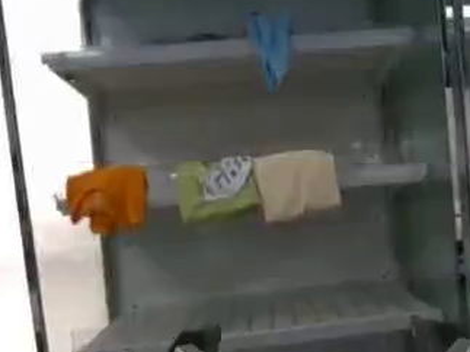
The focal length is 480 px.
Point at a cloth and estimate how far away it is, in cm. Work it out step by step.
Position in the image: (297, 178)
Edge pixels: (260, 191), (337, 176)
Size in the image = sqrt((337 - 260)^2 + (191 - 176)^2) = 78 px
Actual size ≈ 18.9 cm
Distance from the camera = focal length * actual size / size in the image = 480 * 18.9 / 78 = 116.3 cm
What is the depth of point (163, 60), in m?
1.17
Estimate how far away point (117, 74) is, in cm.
125.3
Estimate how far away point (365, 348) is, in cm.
153.9
